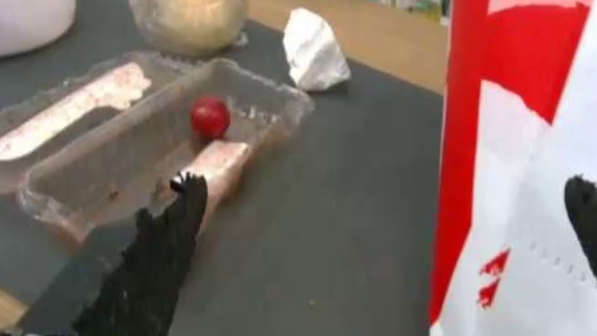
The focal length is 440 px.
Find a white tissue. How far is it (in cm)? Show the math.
Pixel: (317, 62)
Endpoints: (286, 60), (335, 38)
Size in pixels = √((335 - 286)² + (60 - 38)²) = 54 px
Actual size ≈ 5.3 cm
Distance = focal length · actual size / size in pixels = 440 · 5.3 / 54 = 43.2 cm
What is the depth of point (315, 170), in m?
0.36
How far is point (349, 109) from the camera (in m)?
0.45
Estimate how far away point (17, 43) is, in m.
0.39
